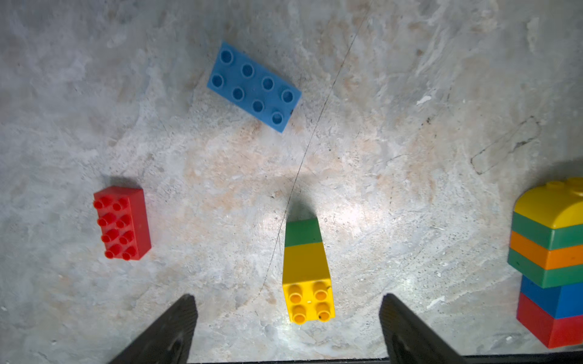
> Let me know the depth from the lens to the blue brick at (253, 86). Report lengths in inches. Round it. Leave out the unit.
6
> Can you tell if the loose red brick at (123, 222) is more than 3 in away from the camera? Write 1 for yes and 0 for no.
1
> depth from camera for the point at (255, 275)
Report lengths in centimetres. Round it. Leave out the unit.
22
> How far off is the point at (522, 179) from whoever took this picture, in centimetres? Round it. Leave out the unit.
18
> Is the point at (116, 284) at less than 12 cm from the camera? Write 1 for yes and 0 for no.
0
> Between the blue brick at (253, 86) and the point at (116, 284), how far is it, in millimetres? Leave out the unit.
258
